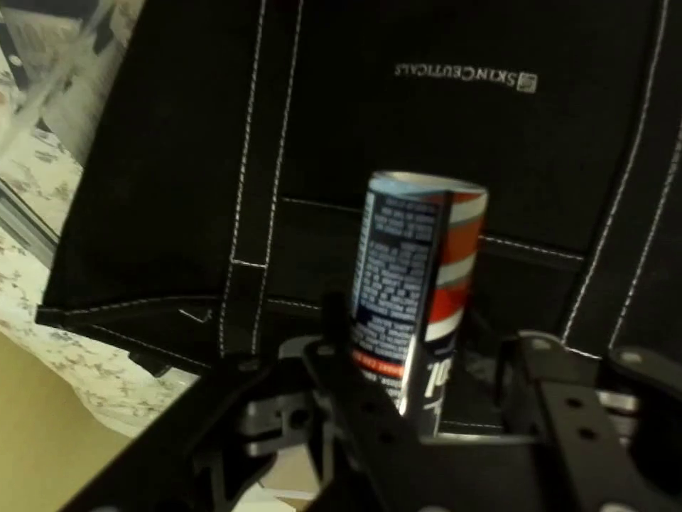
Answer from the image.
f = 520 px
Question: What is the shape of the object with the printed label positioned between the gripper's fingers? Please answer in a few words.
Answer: A cylinder

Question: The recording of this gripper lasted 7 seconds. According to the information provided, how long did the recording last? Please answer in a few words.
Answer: 7 seconds

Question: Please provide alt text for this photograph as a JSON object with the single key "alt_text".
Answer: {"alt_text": "A robotic gripper around a labelled can-like object in front of black fabric with white stitching"}

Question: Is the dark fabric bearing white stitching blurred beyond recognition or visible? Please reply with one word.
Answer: Visible

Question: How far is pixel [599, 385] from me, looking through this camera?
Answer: 0.123 metres.

